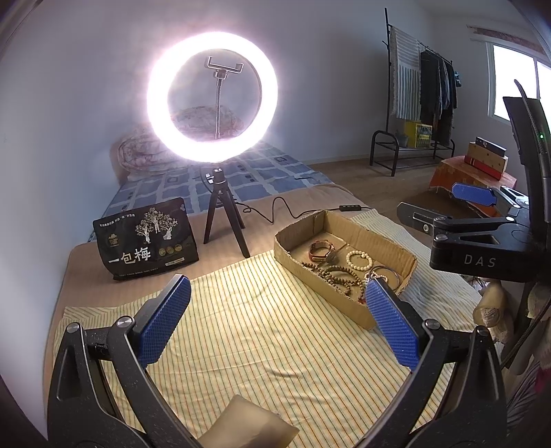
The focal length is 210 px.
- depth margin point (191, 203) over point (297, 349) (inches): 18
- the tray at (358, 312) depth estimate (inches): 11
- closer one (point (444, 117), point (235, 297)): point (235, 297)
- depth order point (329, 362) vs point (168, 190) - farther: point (168, 190)
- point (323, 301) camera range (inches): 14
